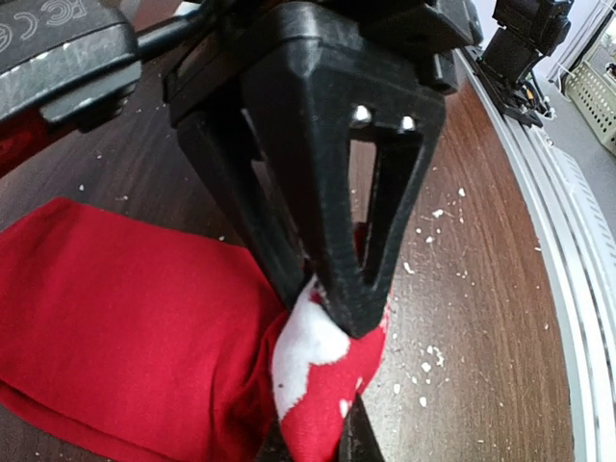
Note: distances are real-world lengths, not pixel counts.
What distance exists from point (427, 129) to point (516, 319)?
4.79 inches

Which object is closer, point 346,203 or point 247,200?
point 346,203

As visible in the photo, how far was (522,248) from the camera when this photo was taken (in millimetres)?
179

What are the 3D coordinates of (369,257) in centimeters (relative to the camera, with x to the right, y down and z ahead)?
(1.5, 0.5, 9.3)

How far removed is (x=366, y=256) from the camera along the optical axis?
3.68 inches

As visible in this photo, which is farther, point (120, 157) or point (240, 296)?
point (120, 157)

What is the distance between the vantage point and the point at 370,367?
0.090m

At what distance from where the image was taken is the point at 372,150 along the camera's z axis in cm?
19.0

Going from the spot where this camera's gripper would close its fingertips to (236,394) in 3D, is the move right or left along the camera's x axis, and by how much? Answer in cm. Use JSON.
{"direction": "left", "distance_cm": 2.7}

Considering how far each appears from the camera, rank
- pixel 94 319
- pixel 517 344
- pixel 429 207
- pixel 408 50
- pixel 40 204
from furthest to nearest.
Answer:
pixel 429 207 > pixel 517 344 > pixel 40 204 > pixel 94 319 > pixel 408 50

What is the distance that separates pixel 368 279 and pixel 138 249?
0.284 ft

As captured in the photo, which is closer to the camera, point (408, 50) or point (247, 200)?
point (408, 50)

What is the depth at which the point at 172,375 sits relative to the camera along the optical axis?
0.303 feet

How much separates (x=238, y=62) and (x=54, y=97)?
0.040m

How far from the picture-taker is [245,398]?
3.63 inches

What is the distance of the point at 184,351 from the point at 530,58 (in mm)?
432

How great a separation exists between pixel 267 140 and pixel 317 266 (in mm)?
32

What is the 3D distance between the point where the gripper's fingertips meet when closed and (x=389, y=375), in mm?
37

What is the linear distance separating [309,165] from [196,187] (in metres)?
0.098

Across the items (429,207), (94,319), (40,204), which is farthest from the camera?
(429,207)

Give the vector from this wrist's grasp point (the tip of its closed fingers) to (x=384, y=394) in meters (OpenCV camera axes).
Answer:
(0.025, 0.007, 0.020)

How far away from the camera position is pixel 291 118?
0.193 feet

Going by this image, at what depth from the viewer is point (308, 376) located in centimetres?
7.5

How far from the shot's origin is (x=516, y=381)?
12.8 cm

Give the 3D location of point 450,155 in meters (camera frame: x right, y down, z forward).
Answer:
(0.095, -0.060, 0.211)

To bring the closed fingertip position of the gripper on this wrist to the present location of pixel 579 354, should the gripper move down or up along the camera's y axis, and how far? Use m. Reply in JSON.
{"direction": "down", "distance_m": 0.018}

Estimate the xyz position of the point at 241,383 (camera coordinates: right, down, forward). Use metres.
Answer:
(-0.024, 0.046, 0.096)
